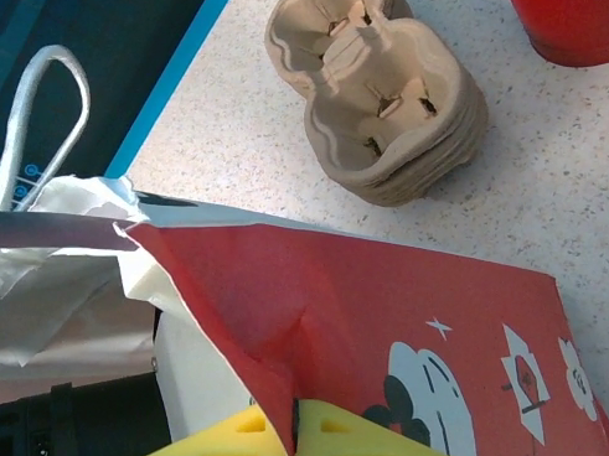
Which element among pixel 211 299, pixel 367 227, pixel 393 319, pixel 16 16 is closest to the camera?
pixel 211 299

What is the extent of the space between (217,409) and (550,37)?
12.26 inches

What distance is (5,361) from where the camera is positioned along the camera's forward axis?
0.563 feet

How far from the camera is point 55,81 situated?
0.650 m

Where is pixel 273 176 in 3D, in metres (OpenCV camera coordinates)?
(-0.031, -0.051, 0.487)

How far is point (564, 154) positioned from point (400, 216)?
11.9cm

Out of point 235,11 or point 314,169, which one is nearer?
point 314,169

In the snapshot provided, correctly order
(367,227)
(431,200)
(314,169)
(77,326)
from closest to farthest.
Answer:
1. (77,326)
2. (431,200)
3. (367,227)
4. (314,169)

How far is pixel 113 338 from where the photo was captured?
18.5 cm

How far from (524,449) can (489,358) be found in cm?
2.7

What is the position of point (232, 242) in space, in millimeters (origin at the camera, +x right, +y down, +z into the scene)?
(-14, 3, 95)

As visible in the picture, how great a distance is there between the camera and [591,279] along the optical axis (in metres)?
0.287

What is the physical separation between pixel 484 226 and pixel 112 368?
25.5 centimetres

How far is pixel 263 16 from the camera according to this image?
0.584 meters

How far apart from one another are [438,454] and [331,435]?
16 mm

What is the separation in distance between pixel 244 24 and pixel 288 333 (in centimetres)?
58.4

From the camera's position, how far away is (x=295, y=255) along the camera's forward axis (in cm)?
10.6

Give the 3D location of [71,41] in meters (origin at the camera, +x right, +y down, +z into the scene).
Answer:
(-0.309, -0.247, 0.638)

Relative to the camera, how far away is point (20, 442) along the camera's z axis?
0.429 feet

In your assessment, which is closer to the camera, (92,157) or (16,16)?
(16,16)

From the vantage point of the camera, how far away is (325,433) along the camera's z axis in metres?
0.075

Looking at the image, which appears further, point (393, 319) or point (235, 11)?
point (235, 11)

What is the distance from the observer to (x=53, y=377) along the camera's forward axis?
0.181 meters
